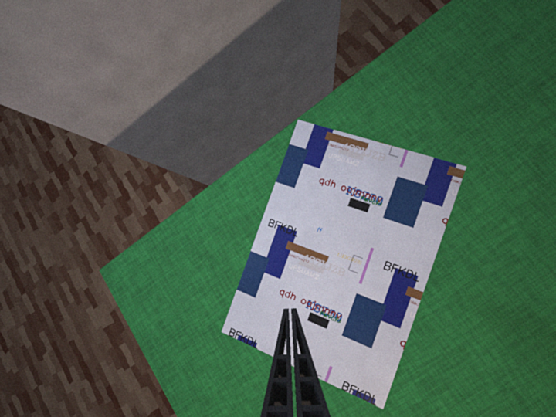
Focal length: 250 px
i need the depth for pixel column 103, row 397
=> 132.2 centimeters
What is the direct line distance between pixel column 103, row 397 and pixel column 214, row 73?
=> 171.6 centimeters
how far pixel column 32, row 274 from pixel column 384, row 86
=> 205.1 centimeters
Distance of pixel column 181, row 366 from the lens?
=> 32.5 centimeters
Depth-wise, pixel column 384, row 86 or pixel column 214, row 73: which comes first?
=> Pixel column 384, row 86
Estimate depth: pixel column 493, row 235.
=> 27.7 centimeters
